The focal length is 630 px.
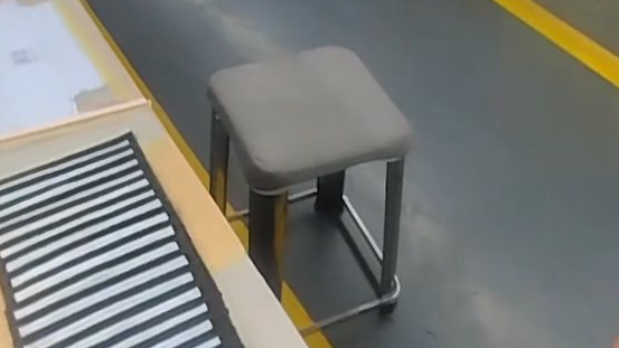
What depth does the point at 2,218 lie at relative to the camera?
0.632 meters

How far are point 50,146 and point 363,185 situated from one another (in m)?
0.989

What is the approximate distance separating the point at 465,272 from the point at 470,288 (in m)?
0.044

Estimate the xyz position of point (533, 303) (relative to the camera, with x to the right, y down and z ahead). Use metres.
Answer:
(0.546, 0.317, 1.535)

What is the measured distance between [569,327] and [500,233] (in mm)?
286

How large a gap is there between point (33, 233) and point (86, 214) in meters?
0.053

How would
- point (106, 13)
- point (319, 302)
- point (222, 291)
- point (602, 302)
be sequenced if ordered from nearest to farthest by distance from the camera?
point (222, 291), point (319, 302), point (602, 302), point (106, 13)

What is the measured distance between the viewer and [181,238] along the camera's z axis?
2.055 ft

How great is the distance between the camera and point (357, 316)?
138.2 cm

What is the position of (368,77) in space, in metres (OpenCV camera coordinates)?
(0.107, -0.174, 1.143)

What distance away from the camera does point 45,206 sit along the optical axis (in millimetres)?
650

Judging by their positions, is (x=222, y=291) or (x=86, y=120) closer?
(x=222, y=291)

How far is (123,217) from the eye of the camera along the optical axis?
639 mm

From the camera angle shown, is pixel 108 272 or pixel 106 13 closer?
pixel 108 272

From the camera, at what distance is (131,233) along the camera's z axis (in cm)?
62.4

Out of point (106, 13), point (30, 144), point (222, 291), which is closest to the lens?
point (222, 291)

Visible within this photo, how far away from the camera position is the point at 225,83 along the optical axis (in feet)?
3.605

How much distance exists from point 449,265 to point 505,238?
209 mm

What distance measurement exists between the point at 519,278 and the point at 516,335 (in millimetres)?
156

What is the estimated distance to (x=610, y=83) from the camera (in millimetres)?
2003

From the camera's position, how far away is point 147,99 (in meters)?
0.765

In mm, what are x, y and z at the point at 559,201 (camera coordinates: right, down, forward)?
(699, 78, 1762)
